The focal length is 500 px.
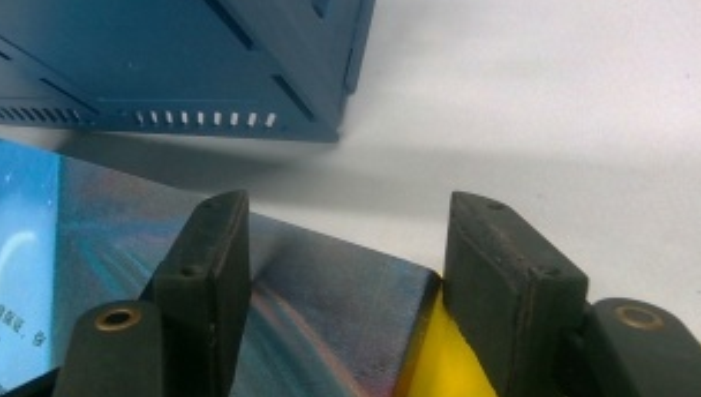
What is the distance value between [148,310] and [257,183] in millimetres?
96

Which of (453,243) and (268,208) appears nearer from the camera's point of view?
(453,243)

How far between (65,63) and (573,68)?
13.8cm

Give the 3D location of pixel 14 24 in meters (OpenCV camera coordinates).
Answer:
(-0.081, -0.042, 0.113)

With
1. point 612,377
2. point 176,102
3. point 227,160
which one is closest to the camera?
point 612,377

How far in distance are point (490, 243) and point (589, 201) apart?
0.062m

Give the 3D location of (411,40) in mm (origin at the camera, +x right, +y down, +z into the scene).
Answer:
(19, -49, 157)

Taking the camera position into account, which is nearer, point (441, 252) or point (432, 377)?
point (432, 377)

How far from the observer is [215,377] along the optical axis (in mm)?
70

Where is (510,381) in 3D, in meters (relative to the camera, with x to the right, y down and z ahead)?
(0.023, 0.026, 0.074)

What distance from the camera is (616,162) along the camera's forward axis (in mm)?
130

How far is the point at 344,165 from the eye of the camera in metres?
0.151

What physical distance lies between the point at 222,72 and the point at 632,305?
96 millimetres

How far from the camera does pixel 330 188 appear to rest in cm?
15.1

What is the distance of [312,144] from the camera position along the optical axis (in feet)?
0.515

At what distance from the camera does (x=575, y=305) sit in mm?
70

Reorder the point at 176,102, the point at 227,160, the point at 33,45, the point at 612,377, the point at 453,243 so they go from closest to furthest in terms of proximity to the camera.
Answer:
the point at 612,377
the point at 453,243
the point at 33,45
the point at 176,102
the point at 227,160

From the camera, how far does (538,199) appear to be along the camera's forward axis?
132 mm

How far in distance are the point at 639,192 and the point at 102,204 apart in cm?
13.7

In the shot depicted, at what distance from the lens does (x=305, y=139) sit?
6.14 inches

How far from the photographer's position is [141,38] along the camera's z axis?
0.359 ft

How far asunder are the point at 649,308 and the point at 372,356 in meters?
0.048

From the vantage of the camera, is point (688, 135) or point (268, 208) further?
point (268, 208)
